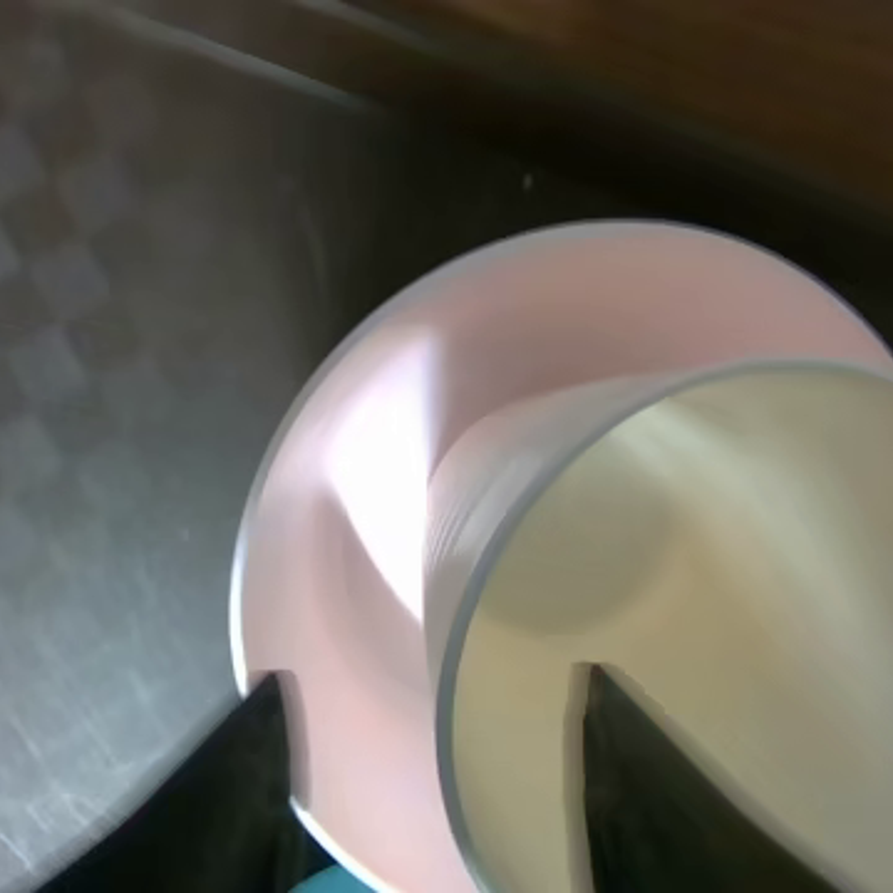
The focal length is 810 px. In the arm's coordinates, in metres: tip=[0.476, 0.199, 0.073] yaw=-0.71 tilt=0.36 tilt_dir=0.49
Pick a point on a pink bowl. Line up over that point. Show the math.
Pink bowl: at (643, 281)
Going straight down, the gripper lands at: (375, 588)
Offset right in the image ~ 0.049 m
Offset up in the image ~ 0.059 m
Image right, in the arm's axes = (cos(yaw), sin(yaw)) = (cos(-0.71), sin(-0.71)) = (0.758, -0.652)
Image up, in the arm's axes = (-sin(yaw), cos(yaw)) = (0.652, 0.758)
Move = offset right * image right + offset up * image up = 0.049 * (0.758, -0.652) + 0.059 * (0.652, 0.758) = (0.076, 0.013) m
New position = tip + move = (0.476, 0.199) + (0.076, 0.013) = (0.552, 0.212) m
Distance to move = sqrt(0.076**2 + 0.013**2) = 0.077 m
Already lined up (within 0.02 m)? 0.077 >= 0.02, so no
